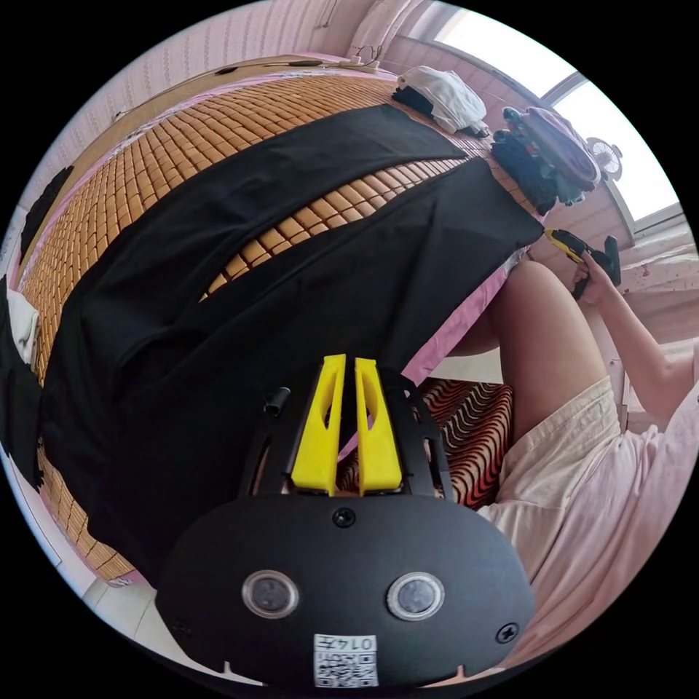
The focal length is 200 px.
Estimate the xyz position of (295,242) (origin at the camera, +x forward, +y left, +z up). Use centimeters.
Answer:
(20.4, 6.3, 12.7)

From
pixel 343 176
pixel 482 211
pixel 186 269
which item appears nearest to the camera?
pixel 186 269

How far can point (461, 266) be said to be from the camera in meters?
0.255

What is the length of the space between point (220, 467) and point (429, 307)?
281 millimetres

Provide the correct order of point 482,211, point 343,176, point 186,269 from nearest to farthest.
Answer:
point 186,269
point 343,176
point 482,211

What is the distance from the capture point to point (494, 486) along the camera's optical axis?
0.248 meters

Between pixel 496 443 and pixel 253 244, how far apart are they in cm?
43.0

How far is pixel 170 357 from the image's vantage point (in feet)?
0.504

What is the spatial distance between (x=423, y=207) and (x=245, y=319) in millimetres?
289

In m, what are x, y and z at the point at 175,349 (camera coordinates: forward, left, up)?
(0.156, 0.173, 0.007)

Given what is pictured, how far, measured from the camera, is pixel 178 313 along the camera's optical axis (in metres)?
0.165

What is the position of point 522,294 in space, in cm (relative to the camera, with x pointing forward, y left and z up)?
(30.3, -32.8, 12.0)

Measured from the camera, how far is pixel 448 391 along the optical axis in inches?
15.23

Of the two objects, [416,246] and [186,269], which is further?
[416,246]

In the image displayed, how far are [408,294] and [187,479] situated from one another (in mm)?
309

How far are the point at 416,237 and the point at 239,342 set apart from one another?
0.246 metres

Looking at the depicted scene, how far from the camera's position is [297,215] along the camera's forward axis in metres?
0.208

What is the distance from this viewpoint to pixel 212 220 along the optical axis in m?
0.178

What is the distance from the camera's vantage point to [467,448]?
26.5 centimetres

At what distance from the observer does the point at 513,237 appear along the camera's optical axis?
307 millimetres

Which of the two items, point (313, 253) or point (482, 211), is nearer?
point (313, 253)

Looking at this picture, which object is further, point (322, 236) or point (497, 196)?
point (497, 196)

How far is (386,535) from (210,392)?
7.34 inches
